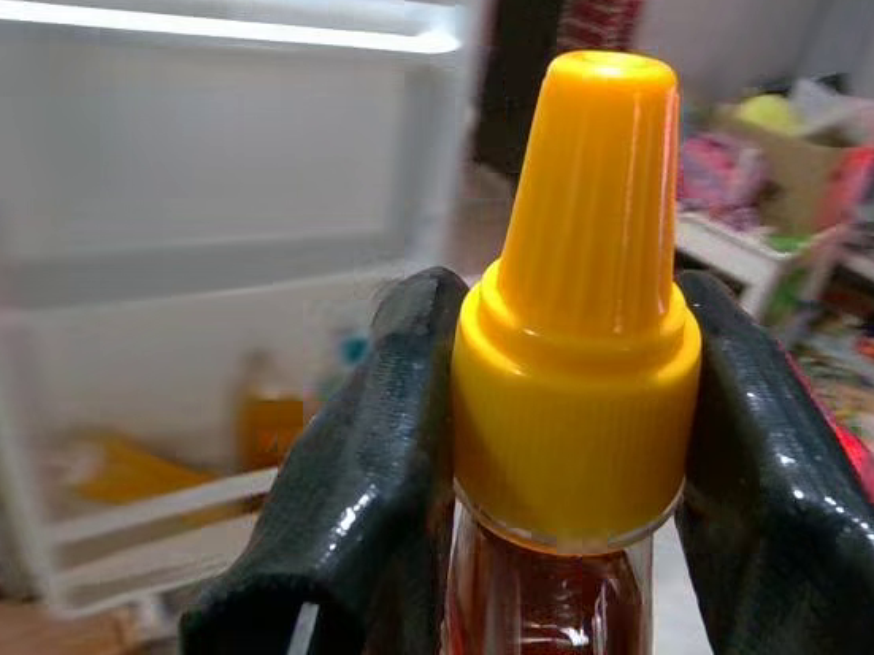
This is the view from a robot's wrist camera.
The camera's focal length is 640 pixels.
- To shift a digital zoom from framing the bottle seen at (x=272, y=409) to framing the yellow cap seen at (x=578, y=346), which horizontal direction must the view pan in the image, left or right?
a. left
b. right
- b
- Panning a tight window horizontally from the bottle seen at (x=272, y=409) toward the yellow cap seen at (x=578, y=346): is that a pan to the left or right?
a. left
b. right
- b
